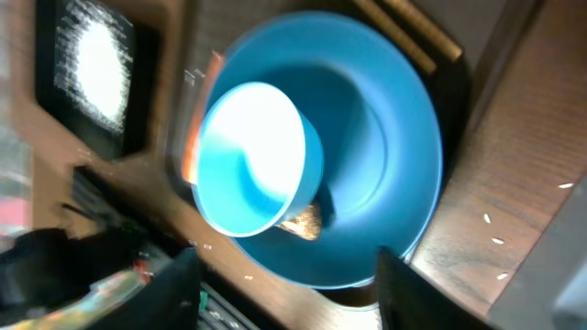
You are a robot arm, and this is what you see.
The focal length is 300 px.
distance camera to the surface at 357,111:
9.4 in
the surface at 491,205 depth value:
8.1 in
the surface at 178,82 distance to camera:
13.8 in
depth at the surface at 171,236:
15.9 in
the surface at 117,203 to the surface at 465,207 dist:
17.7 in
